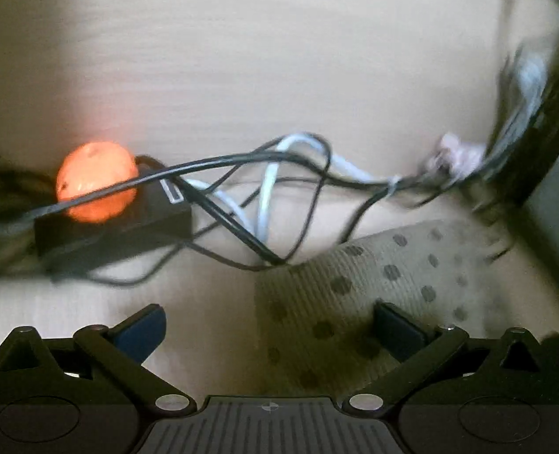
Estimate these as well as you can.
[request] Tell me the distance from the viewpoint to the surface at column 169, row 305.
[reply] 20.6 cm.
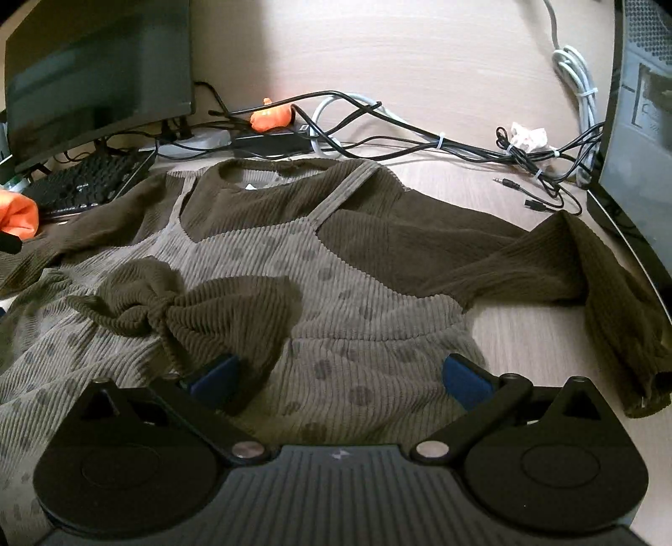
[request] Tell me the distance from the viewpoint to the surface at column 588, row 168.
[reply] 29.3 cm.
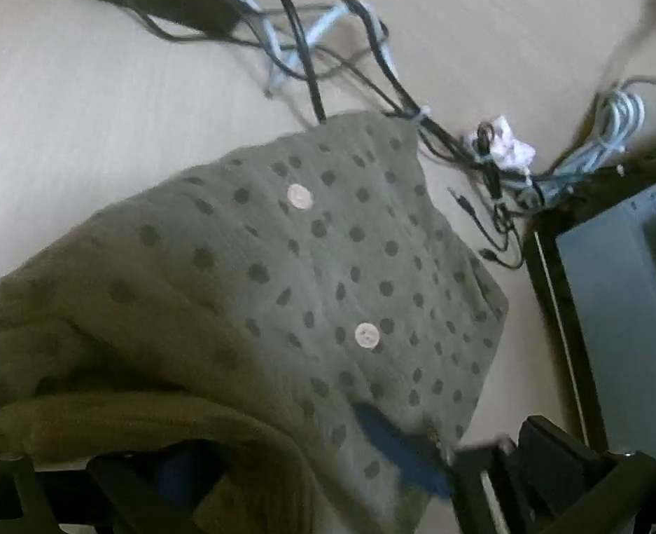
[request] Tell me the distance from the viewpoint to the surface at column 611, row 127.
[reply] 45.6 cm.
